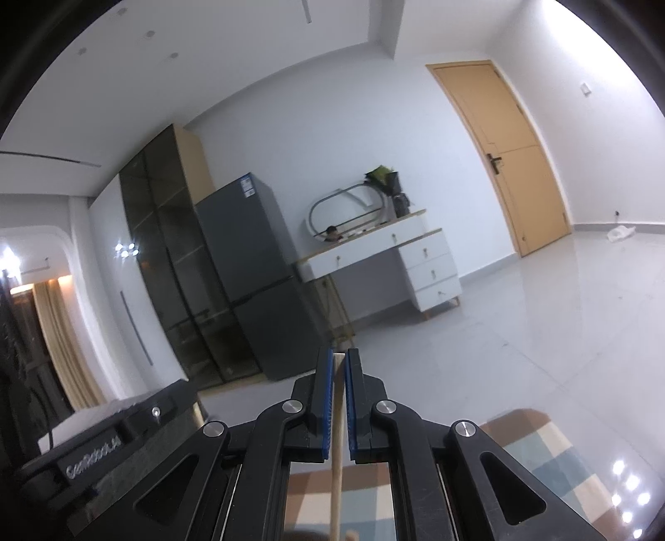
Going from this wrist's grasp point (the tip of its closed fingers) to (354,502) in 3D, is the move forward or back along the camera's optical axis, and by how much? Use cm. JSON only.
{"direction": "forward", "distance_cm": 14.9}

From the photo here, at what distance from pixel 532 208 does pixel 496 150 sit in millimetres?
675

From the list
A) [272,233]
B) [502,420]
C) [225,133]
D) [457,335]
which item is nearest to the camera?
[502,420]

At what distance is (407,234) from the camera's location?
1.566 m

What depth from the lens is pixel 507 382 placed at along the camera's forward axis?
30.69 inches

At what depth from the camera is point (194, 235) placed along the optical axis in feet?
5.433

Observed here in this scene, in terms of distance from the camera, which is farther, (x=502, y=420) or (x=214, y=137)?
(x=214, y=137)

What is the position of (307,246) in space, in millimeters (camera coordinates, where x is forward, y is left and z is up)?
(2071, 262, 351)

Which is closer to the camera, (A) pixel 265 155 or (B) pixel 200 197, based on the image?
(B) pixel 200 197

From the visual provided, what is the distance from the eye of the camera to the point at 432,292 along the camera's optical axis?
164.0 cm

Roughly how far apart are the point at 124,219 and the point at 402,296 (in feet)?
8.644

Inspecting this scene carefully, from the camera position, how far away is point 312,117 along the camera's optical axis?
1867mm

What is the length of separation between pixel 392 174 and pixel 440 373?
4.675 feet

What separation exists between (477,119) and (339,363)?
8.852ft

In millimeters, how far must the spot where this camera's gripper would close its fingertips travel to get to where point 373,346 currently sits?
1611

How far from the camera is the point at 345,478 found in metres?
0.334

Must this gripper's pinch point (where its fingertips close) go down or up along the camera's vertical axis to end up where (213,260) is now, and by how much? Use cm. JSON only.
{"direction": "up", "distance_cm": 22.9}

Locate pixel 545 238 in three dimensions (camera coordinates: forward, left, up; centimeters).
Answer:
(194.9, -210.1, 51.3)

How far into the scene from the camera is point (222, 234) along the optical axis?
1.548 metres

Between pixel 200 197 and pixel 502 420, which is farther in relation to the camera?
pixel 200 197

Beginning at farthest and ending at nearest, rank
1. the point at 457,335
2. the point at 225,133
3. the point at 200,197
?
1. the point at 225,133
2. the point at 200,197
3. the point at 457,335

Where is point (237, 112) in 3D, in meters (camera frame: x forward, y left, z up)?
(1.869, 0.962, 1.669)

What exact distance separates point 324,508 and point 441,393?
792 mm

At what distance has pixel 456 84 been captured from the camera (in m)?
1.723

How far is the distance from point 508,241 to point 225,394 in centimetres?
281.6

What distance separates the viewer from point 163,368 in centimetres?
187.6

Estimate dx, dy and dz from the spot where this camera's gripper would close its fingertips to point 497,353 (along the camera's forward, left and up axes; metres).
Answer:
(0.852, -0.718, -0.256)
